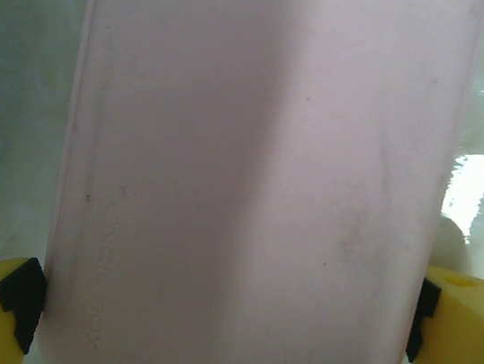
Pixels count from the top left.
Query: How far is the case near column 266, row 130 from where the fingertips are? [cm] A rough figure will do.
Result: 4
